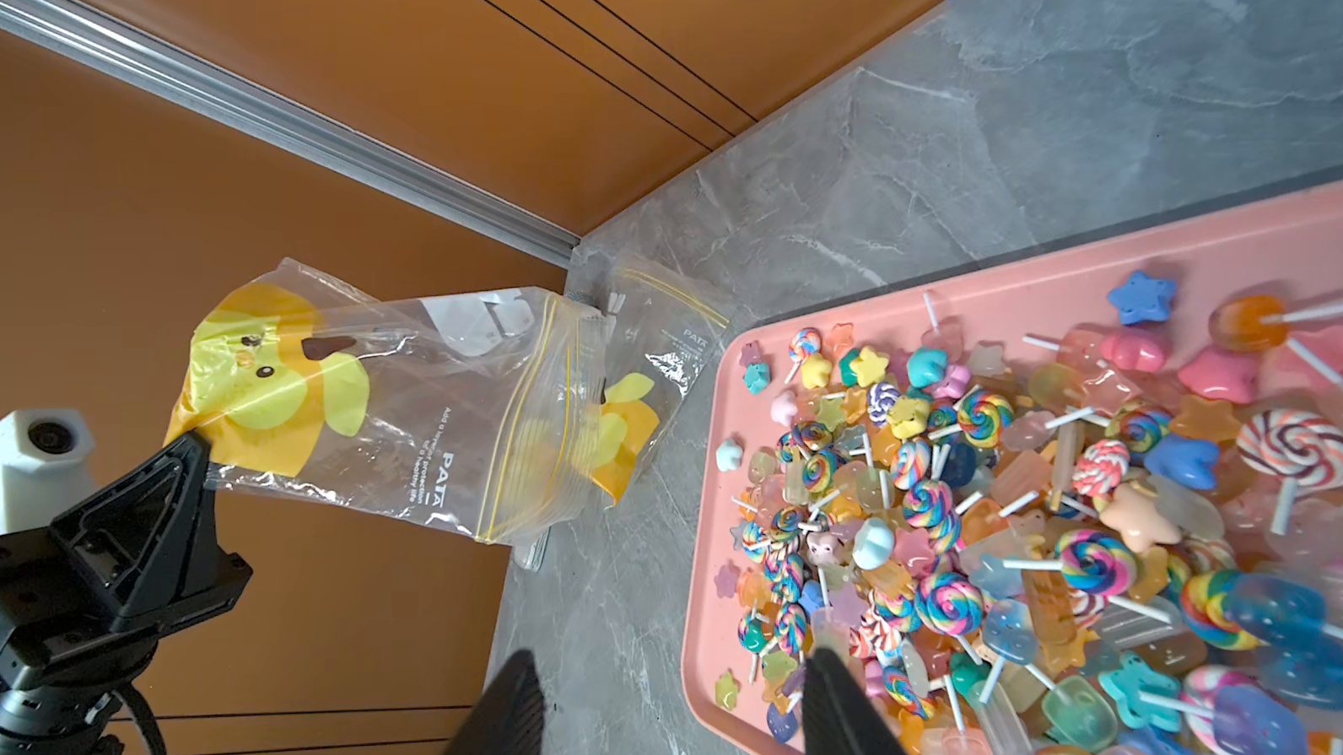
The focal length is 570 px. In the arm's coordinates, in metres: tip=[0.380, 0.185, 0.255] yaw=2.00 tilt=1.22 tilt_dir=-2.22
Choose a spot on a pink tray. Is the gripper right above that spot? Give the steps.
Pink tray: at (1315, 233)
Spot straight below the gripper: (1133, 695)
Error right in the picture ≈ 0.101 m
Error up in the picture ≈ 0.146 m
Picture right, in the arm's axes = (cos(yaw), sin(yaw)) = (cos(2.00), sin(2.00)) = (-0.416, 0.909)
Picture up, in the arm's axes = (-sin(yaw), cos(yaw)) = (-0.909, -0.416)
Move = error right × picture right + error up × picture up = 0.101 × (-0.416, 0.909) + 0.146 × (-0.909, -0.416) = (-0.175, 0.031) m
Goal = tip + move = (0.380, 0.185) + (-0.175, 0.031) = (0.205, 0.216) m
Length of the move = √((-0.175)² + 0.031²) = 0.178 m
Lined up (within 0.02 m)? 0.178 ≥ 0.02, so no
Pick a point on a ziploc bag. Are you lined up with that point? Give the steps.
Ziploc bag: at (404, 440)
Spot straight below the gripper: (1133, 695)
Error right in the picture ≈ -0.276 m
Error up in the picture ≈ 0.125 m
Picture right, in the arm's axes = (cos(yaw), sin(yaw)) = (cos(2.00), sin(2.00)) = (-0.416, 0.909)
Picture up, in the arm's axes = (-sin(yaw), cos(yaw)) = (-0.909, -0.416)
Move = error right × picture right + error up × picture up = -0.276 × (-0.416, 0.909) + 0.125 × (-0.909, -0.416) = (0.001, -0.303) m
Goal = tip + move = (0.380, 0.185) + (0.001, -0.303) = (0.381, -0.118) m
Length of the move = √(0.001² + (-0.303)²) = 0.303 m
Lined up (within 0.02 m)? 0.303 ≥ 0.02, so no
